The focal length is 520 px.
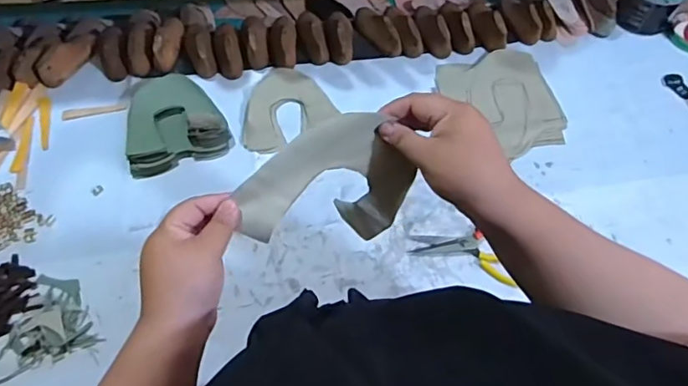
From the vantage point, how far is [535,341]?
0.29 meters

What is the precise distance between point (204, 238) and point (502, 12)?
33.89 inches

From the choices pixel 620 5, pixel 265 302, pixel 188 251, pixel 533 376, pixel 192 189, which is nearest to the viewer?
pixel 533 376

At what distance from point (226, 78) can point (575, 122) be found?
65.0 centimetres

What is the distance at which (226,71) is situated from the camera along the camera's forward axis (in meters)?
0.99

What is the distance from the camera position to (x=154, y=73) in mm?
989

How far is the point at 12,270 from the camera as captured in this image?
0.78m

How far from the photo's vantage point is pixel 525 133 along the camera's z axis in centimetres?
93.8

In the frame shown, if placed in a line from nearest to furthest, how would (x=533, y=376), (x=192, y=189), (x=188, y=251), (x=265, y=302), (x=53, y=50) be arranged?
(x=533, y=376)
(x=188, y=251)
(x=265, y=302)
(x=192, y=189)
(x=53, y=50)

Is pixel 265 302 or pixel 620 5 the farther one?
pixel 620 5

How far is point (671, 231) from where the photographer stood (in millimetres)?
858

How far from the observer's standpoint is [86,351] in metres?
0.73

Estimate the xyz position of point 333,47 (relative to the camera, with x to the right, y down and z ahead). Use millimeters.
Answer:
(-21, -282, 1005)

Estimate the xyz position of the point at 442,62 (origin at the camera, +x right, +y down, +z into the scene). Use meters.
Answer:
(0.193, -0.258, 1.030)

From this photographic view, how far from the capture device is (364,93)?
981 mm

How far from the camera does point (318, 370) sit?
0.32 meters

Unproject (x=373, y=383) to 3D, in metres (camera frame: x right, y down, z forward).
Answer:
(0.016, 0.105, 0.294)

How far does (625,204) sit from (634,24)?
1.385ft

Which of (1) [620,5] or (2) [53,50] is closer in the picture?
(2) [53,50]

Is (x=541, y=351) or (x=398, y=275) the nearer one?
(x=541, y=351)

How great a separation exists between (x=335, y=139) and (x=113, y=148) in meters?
0.59

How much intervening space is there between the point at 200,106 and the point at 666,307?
2.466ft

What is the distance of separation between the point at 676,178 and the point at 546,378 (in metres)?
0.79
